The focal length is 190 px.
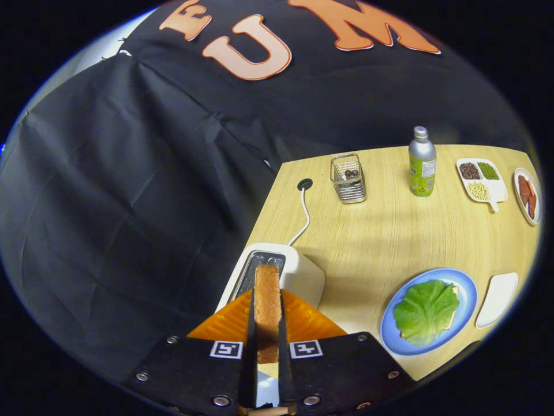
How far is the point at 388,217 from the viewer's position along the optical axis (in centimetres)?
39.9

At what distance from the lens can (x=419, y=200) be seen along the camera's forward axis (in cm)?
37.1

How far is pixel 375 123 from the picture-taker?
552mm

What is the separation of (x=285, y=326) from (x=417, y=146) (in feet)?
1.299

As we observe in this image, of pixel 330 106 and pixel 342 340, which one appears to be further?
pixel 330 106

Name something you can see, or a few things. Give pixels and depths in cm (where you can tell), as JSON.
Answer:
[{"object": "small white tray", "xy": [497, 299]}, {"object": "white toaster", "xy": [306, 274], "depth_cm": 28.4}, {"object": "wire basket", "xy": [348, 179]}, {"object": "blue plate", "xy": [464, 289]}, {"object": "silver bottle", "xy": [422, 163], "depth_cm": 28.8}]

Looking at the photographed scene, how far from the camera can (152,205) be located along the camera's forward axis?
0.721m

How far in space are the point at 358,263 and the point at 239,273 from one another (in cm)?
25.1

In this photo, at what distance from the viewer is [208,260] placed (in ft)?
2.839

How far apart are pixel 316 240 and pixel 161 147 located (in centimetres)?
81.9

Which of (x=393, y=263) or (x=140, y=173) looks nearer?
(x=393, y=263)

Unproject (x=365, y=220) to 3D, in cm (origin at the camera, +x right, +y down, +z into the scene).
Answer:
(21.8, 3.3, 43.3)

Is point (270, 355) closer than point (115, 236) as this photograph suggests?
Yes

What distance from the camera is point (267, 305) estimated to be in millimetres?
103

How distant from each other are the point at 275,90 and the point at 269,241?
0.651 m

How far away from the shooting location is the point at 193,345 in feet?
0.185

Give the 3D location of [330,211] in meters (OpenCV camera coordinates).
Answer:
(0.149, 0.011, 0.508)

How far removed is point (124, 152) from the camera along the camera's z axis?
626mm
